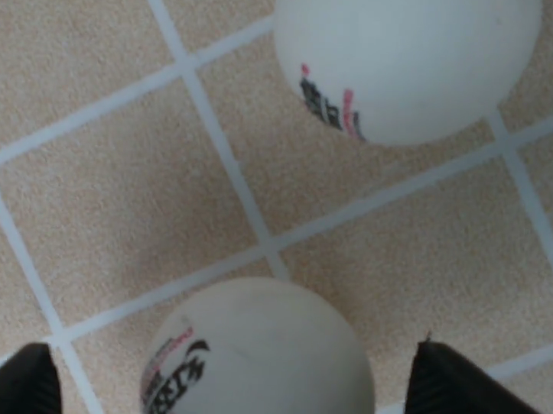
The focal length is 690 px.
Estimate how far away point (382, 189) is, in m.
0.13
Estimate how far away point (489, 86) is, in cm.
9.7
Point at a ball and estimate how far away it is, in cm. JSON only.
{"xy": [407, 17], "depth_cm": 9.2}
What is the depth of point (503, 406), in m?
0.09
